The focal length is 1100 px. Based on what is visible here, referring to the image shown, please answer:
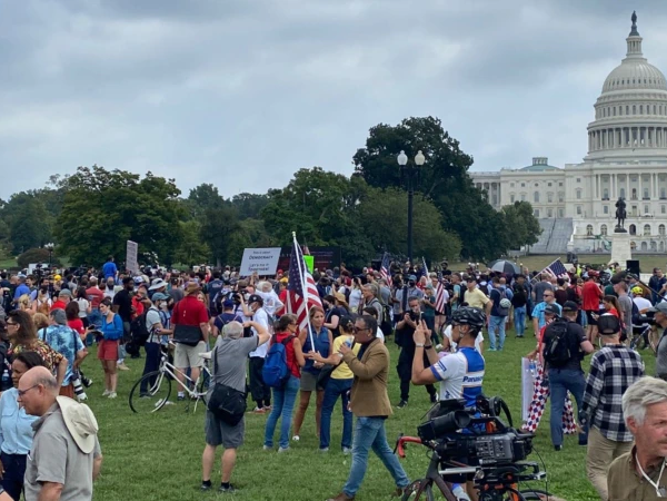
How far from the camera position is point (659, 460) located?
4069 mm

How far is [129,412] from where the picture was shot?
1430cm

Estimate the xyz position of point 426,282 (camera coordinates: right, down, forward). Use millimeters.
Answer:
(2143, 731, 25321)

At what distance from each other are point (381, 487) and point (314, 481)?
2.23 feet

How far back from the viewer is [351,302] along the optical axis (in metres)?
22.4

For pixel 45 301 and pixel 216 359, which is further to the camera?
pixel 45 301

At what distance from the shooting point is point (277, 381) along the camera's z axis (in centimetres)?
1144

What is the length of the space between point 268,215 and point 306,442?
46.3 m

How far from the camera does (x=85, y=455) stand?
5471 mm

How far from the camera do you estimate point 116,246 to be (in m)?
51.9

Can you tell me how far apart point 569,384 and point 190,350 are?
574cm

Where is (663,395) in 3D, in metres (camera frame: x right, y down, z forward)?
(1.23, 0.54, 4.08)

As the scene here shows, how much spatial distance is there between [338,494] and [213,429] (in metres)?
1.21

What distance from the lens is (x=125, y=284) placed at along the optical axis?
2072 centimetres

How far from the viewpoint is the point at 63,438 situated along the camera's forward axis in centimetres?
536

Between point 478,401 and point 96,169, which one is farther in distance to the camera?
point 96,169

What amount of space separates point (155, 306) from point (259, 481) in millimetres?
8457

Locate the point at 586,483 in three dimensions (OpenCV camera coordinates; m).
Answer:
(2.24, 2.06, 9.69)

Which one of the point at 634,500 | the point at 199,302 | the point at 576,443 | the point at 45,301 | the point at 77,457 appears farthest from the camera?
the point at 45,301

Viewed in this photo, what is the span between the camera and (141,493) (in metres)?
9.58

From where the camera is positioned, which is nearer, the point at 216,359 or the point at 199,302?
the point at 216,359

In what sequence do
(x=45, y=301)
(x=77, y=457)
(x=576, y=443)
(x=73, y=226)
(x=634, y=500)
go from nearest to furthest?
(x=634, y=500)
(x=77, y=457)
(x=576, y=443)
(x=45, y=301)
(x=73, y=226)

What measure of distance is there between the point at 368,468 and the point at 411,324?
393cm
